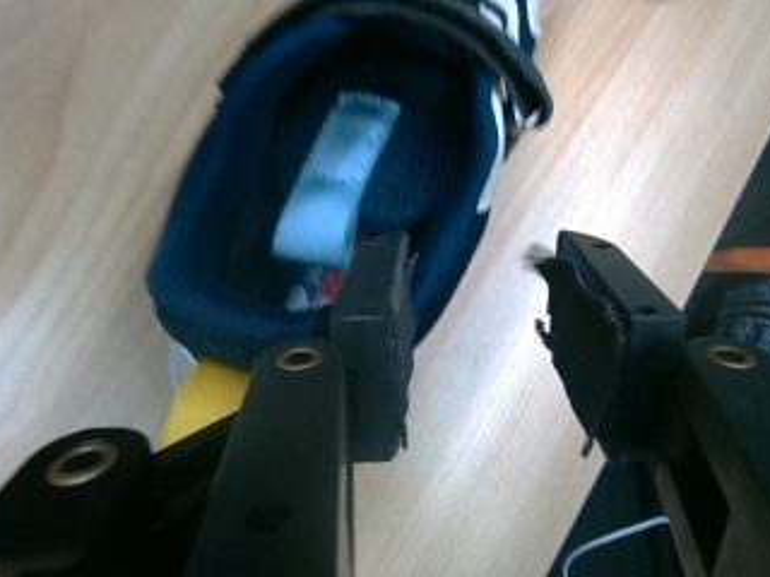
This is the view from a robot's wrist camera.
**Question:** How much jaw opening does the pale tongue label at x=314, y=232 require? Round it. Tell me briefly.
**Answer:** Around 2 centimetres across.

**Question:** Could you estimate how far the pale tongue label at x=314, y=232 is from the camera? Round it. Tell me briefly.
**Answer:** Looks like 14 centimetres.

